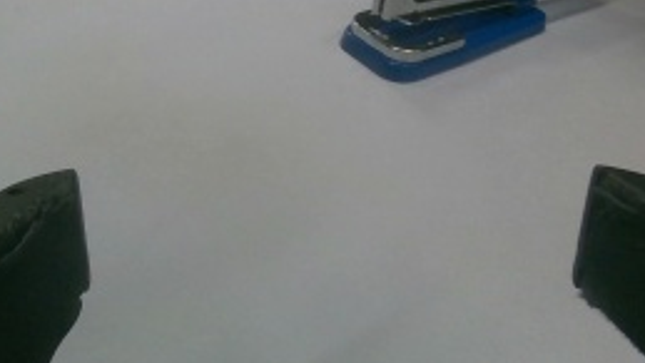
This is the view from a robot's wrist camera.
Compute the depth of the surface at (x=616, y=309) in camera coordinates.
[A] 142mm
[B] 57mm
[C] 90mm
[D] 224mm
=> C
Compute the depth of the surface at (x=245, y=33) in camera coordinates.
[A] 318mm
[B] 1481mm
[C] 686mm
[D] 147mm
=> A
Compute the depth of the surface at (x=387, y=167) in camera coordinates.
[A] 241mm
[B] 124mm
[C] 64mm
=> A
